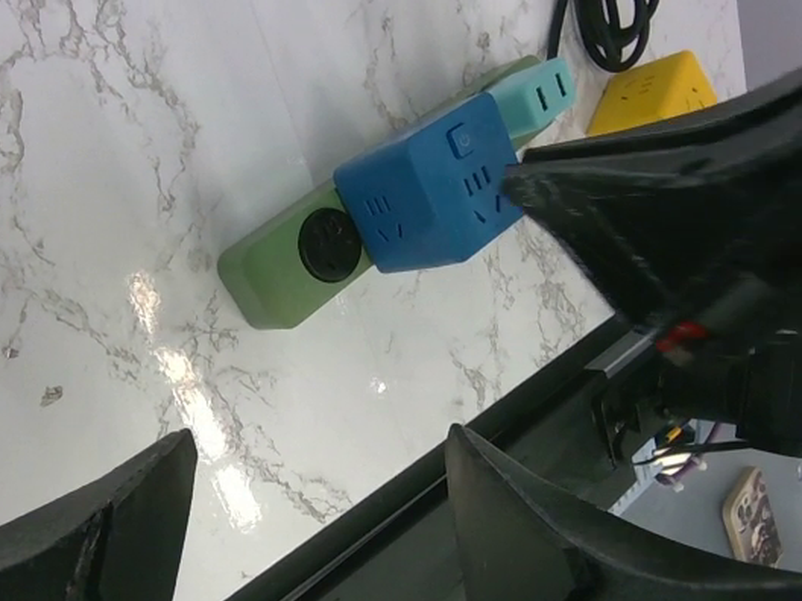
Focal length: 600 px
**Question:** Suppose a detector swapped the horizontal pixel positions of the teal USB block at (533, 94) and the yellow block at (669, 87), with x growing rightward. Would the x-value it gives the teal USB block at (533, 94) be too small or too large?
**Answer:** Too large

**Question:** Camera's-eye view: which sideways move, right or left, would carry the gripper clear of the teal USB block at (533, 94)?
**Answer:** Left

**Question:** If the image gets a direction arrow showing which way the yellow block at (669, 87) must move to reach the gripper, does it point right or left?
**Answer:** Left

